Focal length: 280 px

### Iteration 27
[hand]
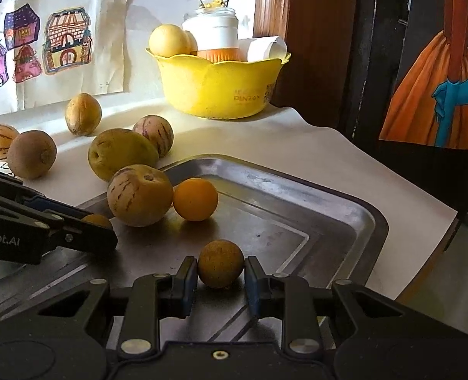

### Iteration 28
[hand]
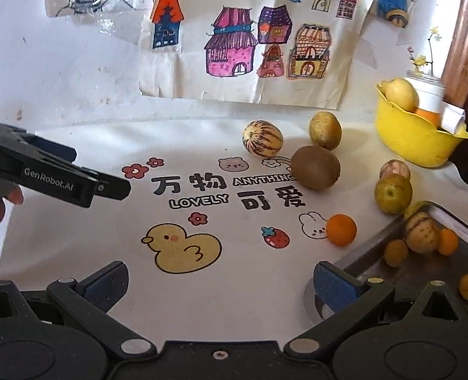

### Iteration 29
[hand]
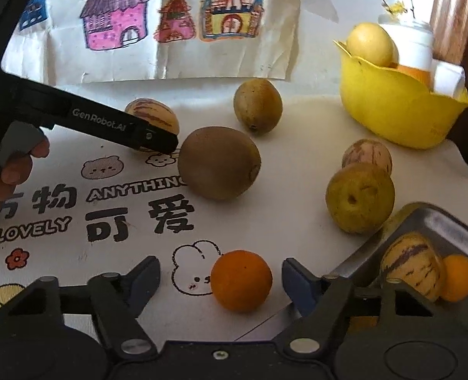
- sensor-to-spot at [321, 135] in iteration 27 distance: 39.0cm.

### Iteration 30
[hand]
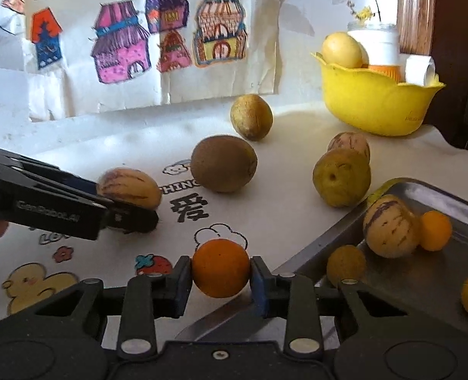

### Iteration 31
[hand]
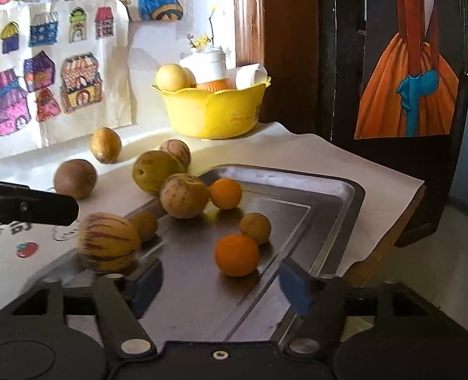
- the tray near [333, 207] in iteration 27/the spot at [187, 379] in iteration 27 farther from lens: The tray near [333, 207] in iteration 27.
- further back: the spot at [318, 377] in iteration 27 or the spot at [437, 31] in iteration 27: The spot at [437, 31] in iteration 27.
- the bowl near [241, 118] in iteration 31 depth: 46.8cm.
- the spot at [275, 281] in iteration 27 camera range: 10.0cm.
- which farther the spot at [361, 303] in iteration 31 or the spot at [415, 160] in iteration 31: The spot at [415, 160] in iteration 31.
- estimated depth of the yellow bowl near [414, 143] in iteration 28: 41.6cm.
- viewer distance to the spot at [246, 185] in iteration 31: 34.1cm.
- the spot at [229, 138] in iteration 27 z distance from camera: 36.0cm.
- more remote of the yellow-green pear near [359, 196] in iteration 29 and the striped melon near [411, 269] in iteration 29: The yellow-green pear.
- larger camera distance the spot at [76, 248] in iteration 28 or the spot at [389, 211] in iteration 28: The spot at [389, 211] in iteration 28.
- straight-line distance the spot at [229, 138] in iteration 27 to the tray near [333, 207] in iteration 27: 18.2cm.
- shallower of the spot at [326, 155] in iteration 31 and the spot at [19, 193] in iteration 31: The spot at [19, 193] in iteration 31.
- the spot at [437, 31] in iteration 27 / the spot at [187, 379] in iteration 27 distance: 84.3cm.
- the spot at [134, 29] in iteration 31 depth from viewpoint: 46.5cm.
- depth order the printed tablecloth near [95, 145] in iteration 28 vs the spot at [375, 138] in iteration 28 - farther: The spot at [375, 138] in iteration 28.
